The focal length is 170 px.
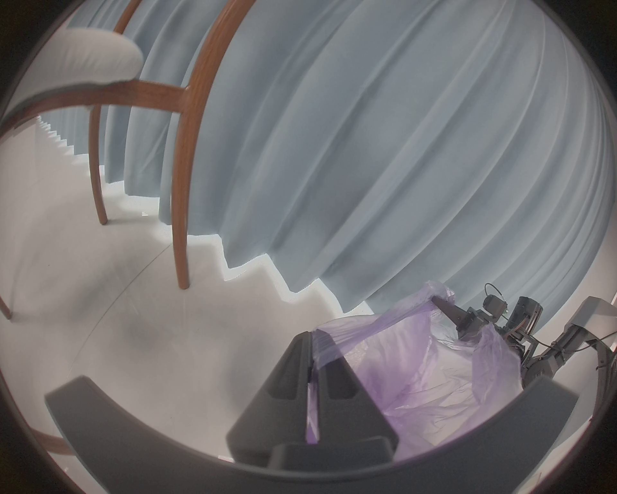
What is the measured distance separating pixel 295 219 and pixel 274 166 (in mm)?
167

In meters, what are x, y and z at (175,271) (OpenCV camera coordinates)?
(-0.351, 0.062, 0.362)

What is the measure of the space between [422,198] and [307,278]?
0.36m

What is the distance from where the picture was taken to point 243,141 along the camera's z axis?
12.93 inches

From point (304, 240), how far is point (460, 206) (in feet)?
1.24

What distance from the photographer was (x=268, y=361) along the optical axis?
0.34m

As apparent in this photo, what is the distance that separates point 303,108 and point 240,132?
168mm

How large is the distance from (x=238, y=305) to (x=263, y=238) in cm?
19.2

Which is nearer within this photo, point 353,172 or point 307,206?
point 353,172

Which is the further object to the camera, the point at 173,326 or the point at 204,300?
the point at 204,300

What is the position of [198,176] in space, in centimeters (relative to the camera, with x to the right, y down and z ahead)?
(-25.1, -16.2, 31.9)

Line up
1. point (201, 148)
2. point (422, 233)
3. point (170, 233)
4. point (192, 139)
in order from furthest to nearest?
point (170, 233) → point (422, 233) → point (201, 148) → point (192, 139)

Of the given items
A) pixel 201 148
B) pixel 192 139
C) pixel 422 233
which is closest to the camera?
pixel 192 139

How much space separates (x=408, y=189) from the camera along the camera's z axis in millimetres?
357

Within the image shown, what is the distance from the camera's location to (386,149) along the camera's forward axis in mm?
262

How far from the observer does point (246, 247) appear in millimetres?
424

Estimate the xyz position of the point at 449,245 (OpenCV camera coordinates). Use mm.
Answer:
(407, -7, 394)

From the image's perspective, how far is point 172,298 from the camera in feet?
1.03

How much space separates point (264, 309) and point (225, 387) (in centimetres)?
21.9

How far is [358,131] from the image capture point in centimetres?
28.3

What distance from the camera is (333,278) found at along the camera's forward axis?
0.55 metres

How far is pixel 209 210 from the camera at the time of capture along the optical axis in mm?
411

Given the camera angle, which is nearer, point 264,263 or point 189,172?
point 189,172
